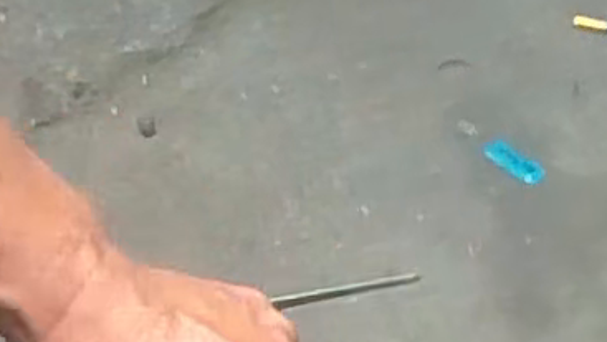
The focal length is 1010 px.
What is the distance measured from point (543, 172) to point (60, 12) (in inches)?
17.79

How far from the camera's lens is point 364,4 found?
0.960 metres

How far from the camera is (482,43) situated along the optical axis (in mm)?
925

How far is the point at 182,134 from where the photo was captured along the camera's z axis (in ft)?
2.809

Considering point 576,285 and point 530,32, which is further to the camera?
point 530,32

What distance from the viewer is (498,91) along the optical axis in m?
0.892

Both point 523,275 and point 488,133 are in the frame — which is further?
point 488,133

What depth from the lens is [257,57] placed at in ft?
3.027

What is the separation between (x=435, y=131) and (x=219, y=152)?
189 mm

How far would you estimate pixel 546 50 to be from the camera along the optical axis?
3.032ft

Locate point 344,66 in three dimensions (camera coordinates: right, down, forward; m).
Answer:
(0.038, -0.095, 0.920)

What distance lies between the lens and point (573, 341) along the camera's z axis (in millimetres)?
744

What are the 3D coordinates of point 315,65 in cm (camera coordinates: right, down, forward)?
(1.1, -9.7, 91.9)

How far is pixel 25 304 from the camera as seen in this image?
300 millimetres

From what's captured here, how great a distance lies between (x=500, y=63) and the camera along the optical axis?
913 millimetres

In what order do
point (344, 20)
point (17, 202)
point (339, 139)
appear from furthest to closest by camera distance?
point (344, 20) → point (339, 139) → point (17, 202)

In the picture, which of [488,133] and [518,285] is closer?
[518,285]

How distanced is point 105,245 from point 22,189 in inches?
1.37

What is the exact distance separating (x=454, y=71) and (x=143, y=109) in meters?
0.280

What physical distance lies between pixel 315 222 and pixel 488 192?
0.153 metres

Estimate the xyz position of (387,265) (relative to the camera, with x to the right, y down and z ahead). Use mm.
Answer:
(65, 72, 779)

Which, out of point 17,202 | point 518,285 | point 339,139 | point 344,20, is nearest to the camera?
point 17,202

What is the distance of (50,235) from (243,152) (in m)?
0.537
